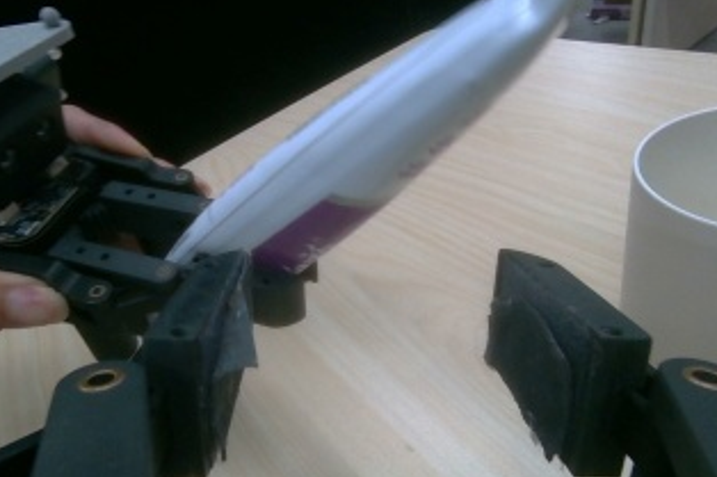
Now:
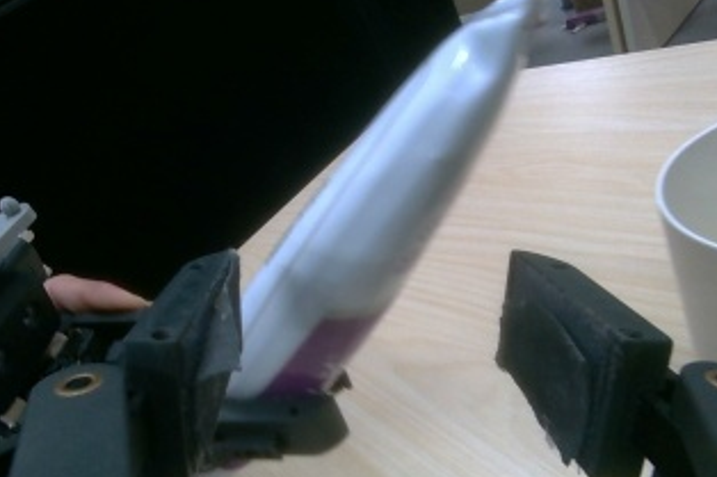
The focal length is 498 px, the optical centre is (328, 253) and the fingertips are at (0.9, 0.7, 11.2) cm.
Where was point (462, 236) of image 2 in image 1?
[446, 177]
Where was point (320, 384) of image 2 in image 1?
[296, 264]
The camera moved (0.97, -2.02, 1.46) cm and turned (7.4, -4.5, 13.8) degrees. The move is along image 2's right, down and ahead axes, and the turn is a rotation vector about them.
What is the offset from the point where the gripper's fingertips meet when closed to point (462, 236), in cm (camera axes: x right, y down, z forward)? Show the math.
In image 1: (446, 177)
Lens distortion: small
Without the rotation = (446, 177) rotated by (-7.4, 4.5, -13.8) degrees = (472, 210)
Shift in y = 210 − 236 = -26 px
Pixels from centre = 210 − 253 = -43 px
Depth = (focal length × move down − pixels from centre × move ahead) / shift = (498 × (-2.02) − (-43) × 1.46) / (-26) = (-1005.96 − (-62.78)) / (-26) = -943.18 / (-26) = 36.3 cm
Right of the camera = (x − centre x) × depth / focal length = (462 − 328) × 36.3 / 498 = 9.8 cm
Down from the camera = (y − centre y) × depth / focal length = (236 − 253) × 36.3 / 498 = -1.2 cm
From the fingertips = (right, down, depth) − fingertips = (9.8, -1.2, 36.3) − (0.9, 0.7, 11.2) = (8.9, -1.9, 25.1) cm
Would the fingertips close on that exact spot? no
